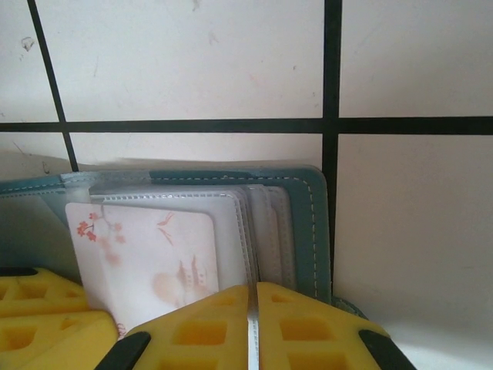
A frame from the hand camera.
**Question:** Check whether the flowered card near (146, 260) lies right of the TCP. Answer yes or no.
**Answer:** No

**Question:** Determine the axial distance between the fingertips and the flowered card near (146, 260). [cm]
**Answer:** 1.2 cm

